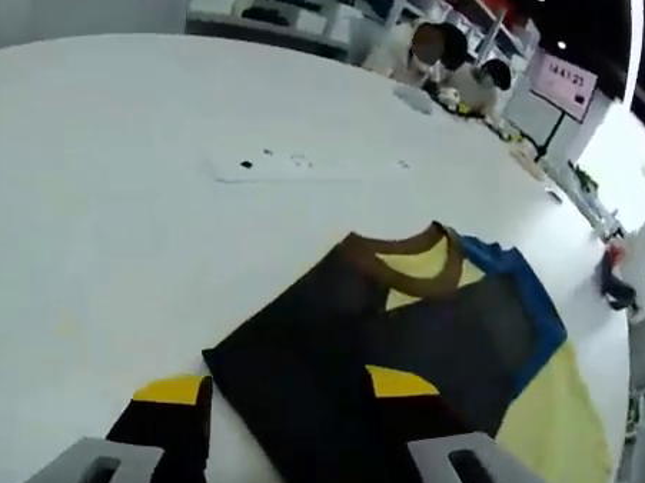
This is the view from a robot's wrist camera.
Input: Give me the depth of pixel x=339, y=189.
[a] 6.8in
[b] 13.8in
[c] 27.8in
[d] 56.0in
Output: b
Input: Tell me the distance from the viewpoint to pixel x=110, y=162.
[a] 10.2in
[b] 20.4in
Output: a
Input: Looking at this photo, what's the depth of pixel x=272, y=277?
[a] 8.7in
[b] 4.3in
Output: a
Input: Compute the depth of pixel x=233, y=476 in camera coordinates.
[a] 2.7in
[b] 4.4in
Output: b
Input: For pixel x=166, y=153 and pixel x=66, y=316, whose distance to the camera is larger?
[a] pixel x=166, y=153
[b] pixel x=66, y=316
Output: a
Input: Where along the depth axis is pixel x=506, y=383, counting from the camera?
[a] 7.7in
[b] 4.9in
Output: a
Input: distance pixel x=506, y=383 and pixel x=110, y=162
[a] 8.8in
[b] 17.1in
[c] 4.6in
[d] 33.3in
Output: b
